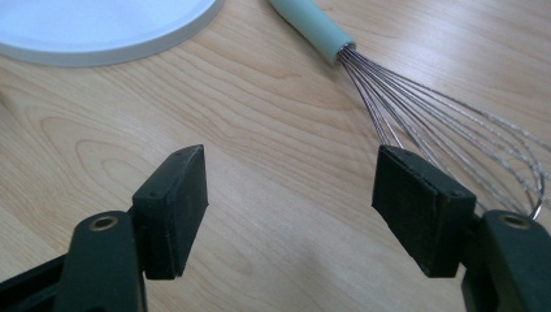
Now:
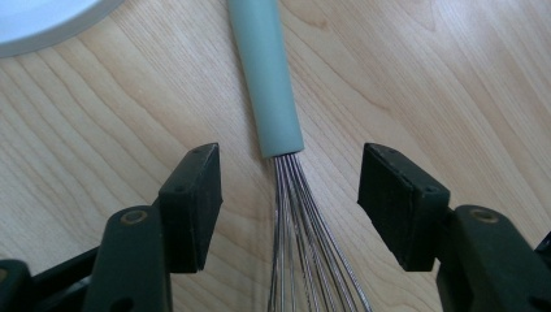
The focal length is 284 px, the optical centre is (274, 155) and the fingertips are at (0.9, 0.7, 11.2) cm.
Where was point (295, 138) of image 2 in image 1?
[343, 35]
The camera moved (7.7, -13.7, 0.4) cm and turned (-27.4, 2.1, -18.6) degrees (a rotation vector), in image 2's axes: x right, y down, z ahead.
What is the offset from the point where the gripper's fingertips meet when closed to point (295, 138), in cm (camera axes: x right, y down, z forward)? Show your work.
Same point in image 1: (343, 35)
Lens distortion: small
With the camera's turn undone = (343, 35) rotated by (27.4, -2.1, 18.6) degrees = (432, -134)
Parallax in y = -134 - 138 = -272 px
Pixels from centre = -134 - 155 = -289 px
Depth = (focal length * move down - pixels from centre * move ahead) / parallax = (284 * (-13.7) - (-289) * 0.4) / (-272) = (-3890.8 - (-115.6)) / (-272) = -3775.2 / (-272) = 13.9 cm
Right of the camera = (x - centre x) * depth / focal length = (295 - 274) * 13.9 / 284 = 1.0 cm
Down from the camera = (y - centre y) * depth / focal length = (138 - 155) * 13.9 / 284 = -0.8 cm
From the fingertips = (right, down, depth) - fingertips = (1.0, -0.8, 13.9) - (0.9, 0.7, 11.2) = (0.1, -1.5, 2.7) cm
Between the fingers? no
